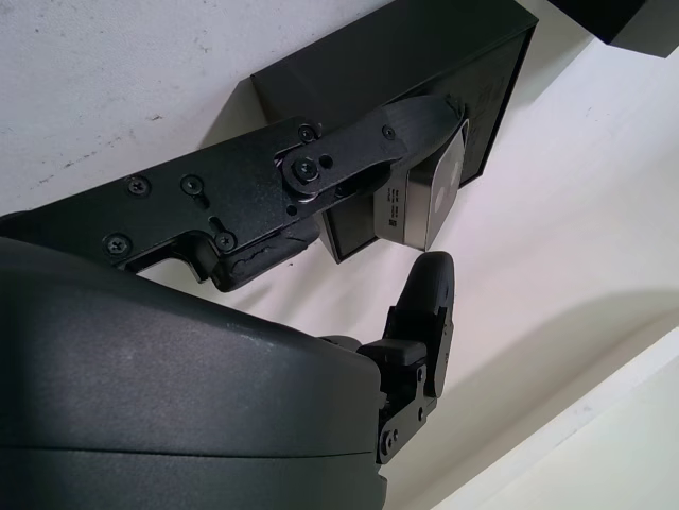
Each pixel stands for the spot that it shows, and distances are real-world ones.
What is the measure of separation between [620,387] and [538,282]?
309 mm

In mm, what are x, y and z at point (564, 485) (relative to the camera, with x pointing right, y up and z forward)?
(415, -439, 791)

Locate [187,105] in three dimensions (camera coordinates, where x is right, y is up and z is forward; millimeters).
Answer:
(-50, 46, 128)

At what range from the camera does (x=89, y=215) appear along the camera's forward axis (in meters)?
0.069

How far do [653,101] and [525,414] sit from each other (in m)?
0.691

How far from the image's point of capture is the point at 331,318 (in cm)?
40.0

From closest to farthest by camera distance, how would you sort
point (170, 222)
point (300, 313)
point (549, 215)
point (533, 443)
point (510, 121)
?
point (170, 222)
point (510, 121)
point (300, 313)
point (549, 215)
point (533, 443)

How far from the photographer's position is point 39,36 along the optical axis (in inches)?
3.66

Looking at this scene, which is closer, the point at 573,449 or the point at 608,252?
the point at 573,449

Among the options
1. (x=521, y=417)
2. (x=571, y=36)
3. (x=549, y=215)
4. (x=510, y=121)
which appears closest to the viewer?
(x=571, y=36)

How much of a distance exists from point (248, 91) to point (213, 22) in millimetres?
26

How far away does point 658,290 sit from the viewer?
36.24 inches

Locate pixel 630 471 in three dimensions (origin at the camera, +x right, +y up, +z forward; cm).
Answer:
(53.5, -40.8, 78.3)

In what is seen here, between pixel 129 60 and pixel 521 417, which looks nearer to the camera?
pixel 129 60

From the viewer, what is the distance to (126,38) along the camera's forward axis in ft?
0.340

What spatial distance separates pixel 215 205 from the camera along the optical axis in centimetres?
8.0

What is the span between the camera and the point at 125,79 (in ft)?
0.364

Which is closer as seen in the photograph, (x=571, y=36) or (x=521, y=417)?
(x=571, y=36)

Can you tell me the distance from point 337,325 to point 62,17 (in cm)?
36.7

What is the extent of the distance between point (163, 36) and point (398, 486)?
960 millimetres

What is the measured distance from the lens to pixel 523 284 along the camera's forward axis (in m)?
0.971

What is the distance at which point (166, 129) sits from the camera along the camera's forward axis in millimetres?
130

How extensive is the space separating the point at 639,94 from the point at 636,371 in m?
0.532
